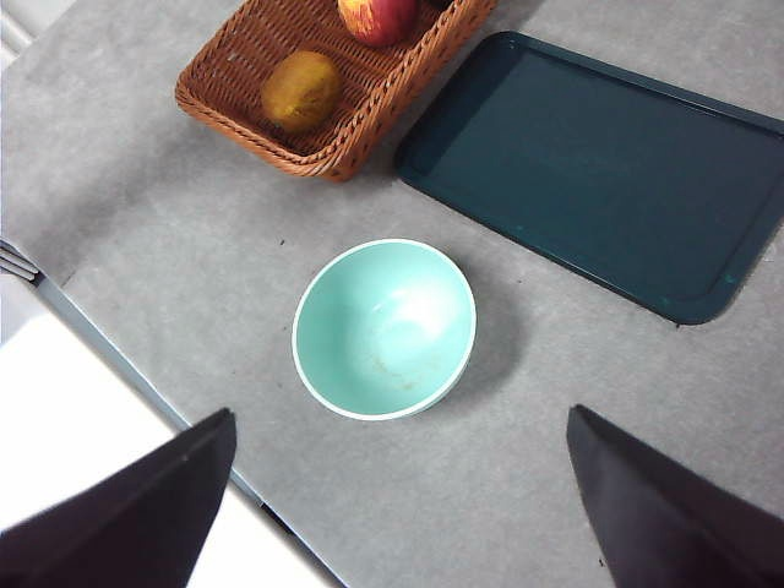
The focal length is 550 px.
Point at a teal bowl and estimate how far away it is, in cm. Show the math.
Pixel: (382, 327)
Edges: (292, 330), (474, 330)
Apparent size = 474 - 292 = 182 px
Real size ≈ 12.2 cm
Depth = focal length * real size / apparent size = 550 * 12.2 / 182 = 36.9 cm
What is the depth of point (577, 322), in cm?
36.9
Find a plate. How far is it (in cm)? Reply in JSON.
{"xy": [589, 159], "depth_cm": 41.0}
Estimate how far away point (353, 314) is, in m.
0.401
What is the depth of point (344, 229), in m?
0.450
